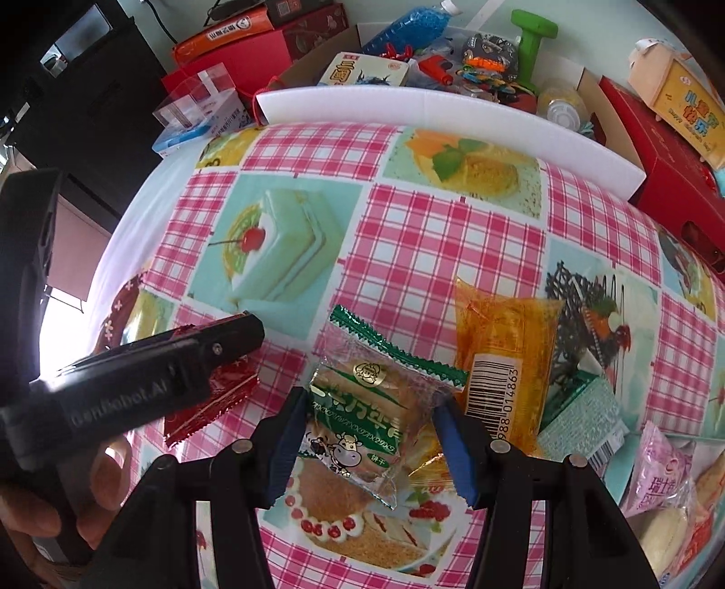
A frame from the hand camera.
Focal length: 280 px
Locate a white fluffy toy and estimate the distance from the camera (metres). not in frame
which one is more distant pixel (572, 346) or pixel (370, 103) pixel (370, 103)
In this picture, how far from the camera is the orange packet at (503, 357)? [metres] 0.15 m
